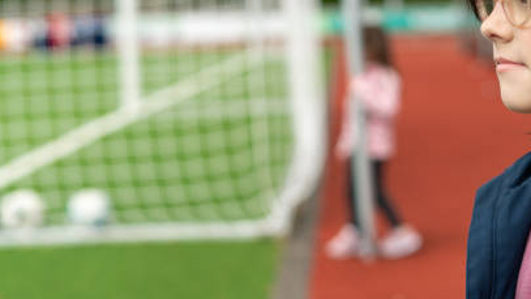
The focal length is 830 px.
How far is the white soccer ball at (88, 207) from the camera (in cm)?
535.9
